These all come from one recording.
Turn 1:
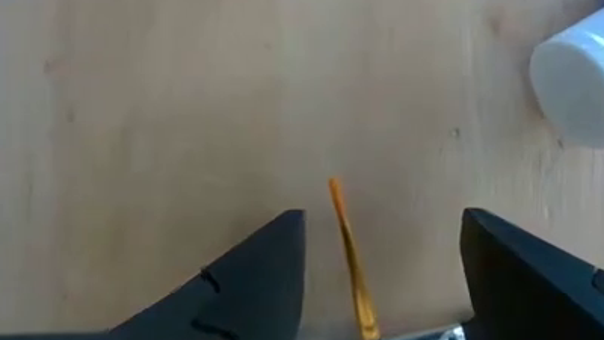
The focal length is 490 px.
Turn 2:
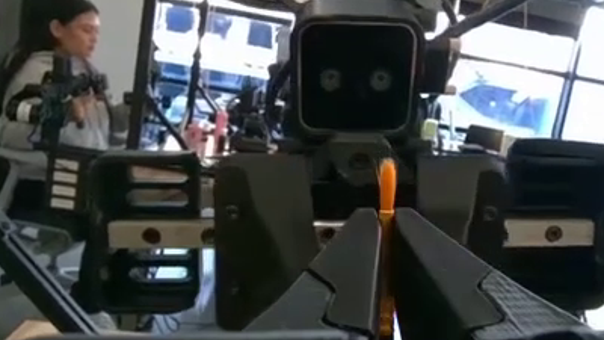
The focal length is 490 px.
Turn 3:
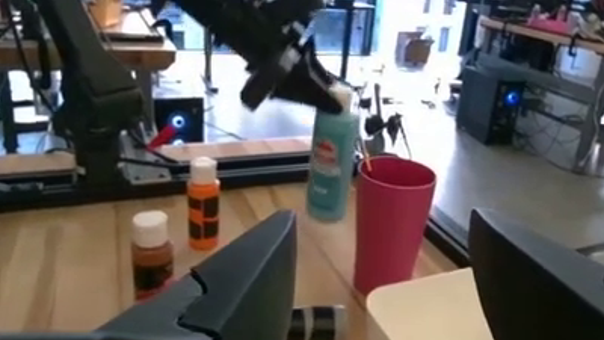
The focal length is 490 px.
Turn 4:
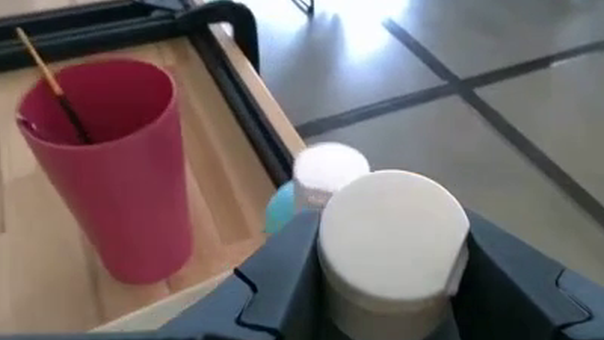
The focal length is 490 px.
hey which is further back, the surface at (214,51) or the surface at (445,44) Checking the surface at (214,51) against the surface at (445,44), the farther from the camera turns out to be the surface at (445,44).
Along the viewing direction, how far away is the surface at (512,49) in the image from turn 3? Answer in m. The range from the camera to the surface at (512,49) in the image from turn 3 is 3.520 m.
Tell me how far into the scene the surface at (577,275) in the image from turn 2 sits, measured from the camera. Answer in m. From the lens, the surface at (577,275) in the image from turn 2 is about 0.172 m away.
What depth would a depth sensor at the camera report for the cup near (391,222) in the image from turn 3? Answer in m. The camera sees the cup near (391,222) in the image from turn 3 at a depth of 0.453 m.
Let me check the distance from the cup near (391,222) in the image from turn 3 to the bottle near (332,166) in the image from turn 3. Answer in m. The distance from the cup near (391,222) in the image from turn 3 to the bottle near (332,166) in the image from turn 3 is 0.117 m.
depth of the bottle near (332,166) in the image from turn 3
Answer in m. From where the picture was taken, the bottle near (332,166) in the image from turn 3 is about 0.546 m away.
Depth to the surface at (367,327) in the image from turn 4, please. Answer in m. Measured from the camera, the surface at (367,327) in the image from turn 4 is 0.088 m away.
